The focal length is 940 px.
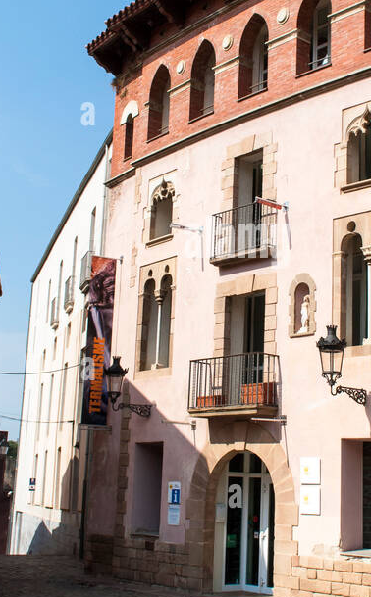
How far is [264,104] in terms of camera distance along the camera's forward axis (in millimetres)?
18867

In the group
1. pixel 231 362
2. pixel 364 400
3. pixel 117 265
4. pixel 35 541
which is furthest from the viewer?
pixel 35 541

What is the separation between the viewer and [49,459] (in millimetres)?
35845

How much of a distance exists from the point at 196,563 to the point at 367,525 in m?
4.30

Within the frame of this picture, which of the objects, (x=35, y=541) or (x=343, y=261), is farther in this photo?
(x=35, y=541)

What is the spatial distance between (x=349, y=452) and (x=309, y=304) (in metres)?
2.82

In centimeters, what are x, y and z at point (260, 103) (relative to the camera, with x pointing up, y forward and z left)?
(400, 1910, -154)

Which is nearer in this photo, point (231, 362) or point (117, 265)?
point (231, 362)

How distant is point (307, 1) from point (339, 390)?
801 cm

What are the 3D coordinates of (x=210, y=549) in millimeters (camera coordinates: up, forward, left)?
(-5019, 18776, -507)

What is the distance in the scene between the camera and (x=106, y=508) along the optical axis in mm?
21939

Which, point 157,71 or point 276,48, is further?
point 157,71

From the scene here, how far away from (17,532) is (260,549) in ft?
88.2

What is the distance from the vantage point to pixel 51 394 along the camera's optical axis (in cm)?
3692

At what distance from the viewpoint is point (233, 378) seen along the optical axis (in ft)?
60.7

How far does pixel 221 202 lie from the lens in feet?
64.7

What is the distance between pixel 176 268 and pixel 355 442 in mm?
6470

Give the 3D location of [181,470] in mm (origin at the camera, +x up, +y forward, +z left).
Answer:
(-3545, 19418, 83)

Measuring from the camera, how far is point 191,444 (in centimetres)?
1920

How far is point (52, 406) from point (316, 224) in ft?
70.4

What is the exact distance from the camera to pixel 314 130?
1762 cm

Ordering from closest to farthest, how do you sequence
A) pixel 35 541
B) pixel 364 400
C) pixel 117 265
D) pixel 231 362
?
pixel 364 400 → pixel 231 362 → pixel 117 265 → pixel 35 541

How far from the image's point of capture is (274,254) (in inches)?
709
